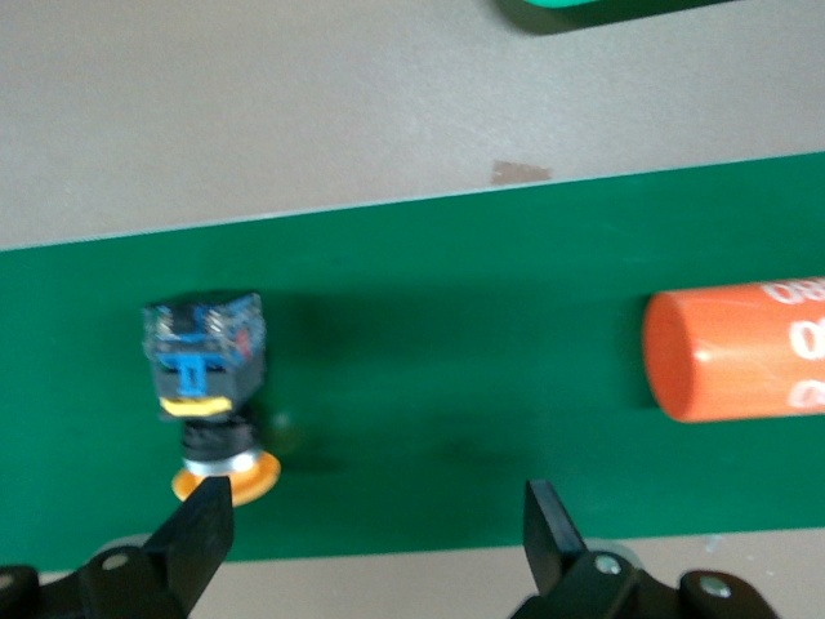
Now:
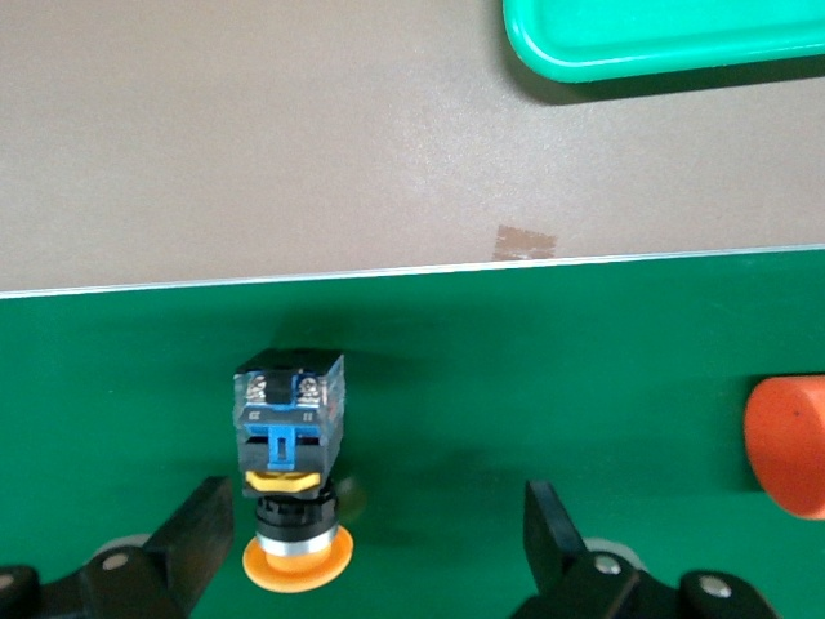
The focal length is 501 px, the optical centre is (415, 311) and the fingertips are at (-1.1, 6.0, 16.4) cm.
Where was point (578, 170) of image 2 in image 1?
[570, 100]
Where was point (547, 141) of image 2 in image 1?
[538, 72]
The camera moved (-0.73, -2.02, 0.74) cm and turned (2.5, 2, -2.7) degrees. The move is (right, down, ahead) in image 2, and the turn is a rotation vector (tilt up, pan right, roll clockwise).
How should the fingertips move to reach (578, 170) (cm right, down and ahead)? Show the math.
Same point in image 1: (570, 100)
Lens distortion: small
With the camera's turn undone = (570, 100) rotated by (-2.5, -2, 2.7) degrees = (558, 134)
Parallax in y = 134 - 170 = -36 px
Pixels from centre = 134 - 311 = -177 px
Depth = (focal length * move down - pixels from centre * move ahead) / parallax = (501 * (-2.02) - (-177) * 0.74) / (-36) = (-1012.02 - (-130.98)) / (-36) = -881.04 / (-36) = 24.5 cm
Right of the camera = (x - centre x) * depth / focal length = (578 - 415) * 24.5 / 501 = 8.0 cm
Down from the camera = (y - centre y) * depth / focal length = (170 - 311) * 24.5 / 501 = -6.9 cm
Offset = (right, down, depth) - fingertips = (8.0, -6.9, 24.5) - (-1.1, 6.0, 16.4) = (9.1, -12.9, 8.1) cm
Between the fingers? no
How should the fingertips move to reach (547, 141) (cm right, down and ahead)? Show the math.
Same point in image 1: (538, 72)
Lens distortion: small
With the camera's turn undone = (538, 72) rotated by (-2.5, -2, 2.7) degrees = (528, 106)
Parallax in y = 106 - 141 = -35 px
Pixels from centre = 106 - 311 = -205 px
Depth = (focal length * move down - pixels from centre * move ahead) / parallax = (501 * (-2.02) - (-205) * 0.74) / (-35) = (-1012.02 - (-151.7)) / (-35) = -860.32 / (-35) = 24.6 cm
Right of the camera = (x - centre x) * depth / focal length = (547 - 415) * 24.6 / 501 = 6.5 cm
Down from the camera = (y - centre y) * depth / focal length = (141 - 311) * 24.6 / 501 = -8.3 cm
Offset = (right, down, depth) - fingertips = (6.5, -8.3, 24.6) - (-1.1, 6.0, 16.4) = (7.6, -14.3, 8.2) cm
Between the fingers? no
